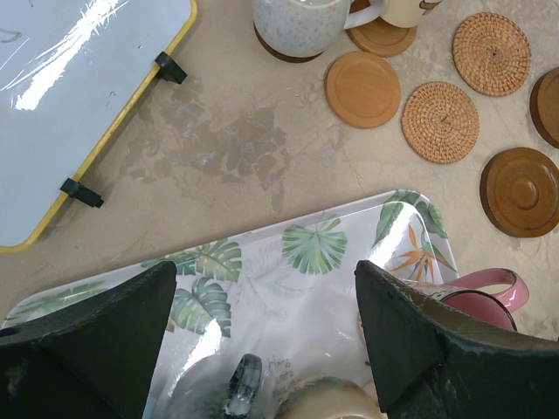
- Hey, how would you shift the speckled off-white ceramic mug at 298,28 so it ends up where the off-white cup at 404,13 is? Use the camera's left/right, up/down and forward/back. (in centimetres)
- Right by 11.5 cm, up by 4.3 cm, forward by 4.8 cm.
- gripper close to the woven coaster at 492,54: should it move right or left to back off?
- Left.
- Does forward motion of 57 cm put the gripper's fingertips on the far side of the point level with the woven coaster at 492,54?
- Yes.
